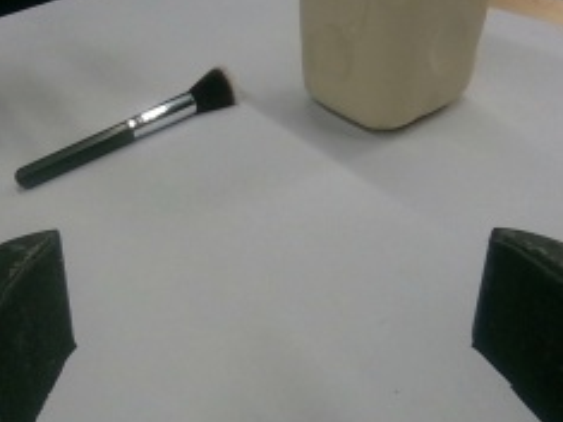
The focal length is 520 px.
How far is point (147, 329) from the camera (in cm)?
22.1
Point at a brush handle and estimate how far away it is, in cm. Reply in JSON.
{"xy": [104, 142], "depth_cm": 31.4}
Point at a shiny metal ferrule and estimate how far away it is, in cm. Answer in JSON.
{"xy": [178, 109], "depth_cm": 33.5}
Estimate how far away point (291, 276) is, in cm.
23.3
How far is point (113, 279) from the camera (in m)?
0.245
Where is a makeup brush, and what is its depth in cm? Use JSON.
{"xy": [209, 94], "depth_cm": 33.7}
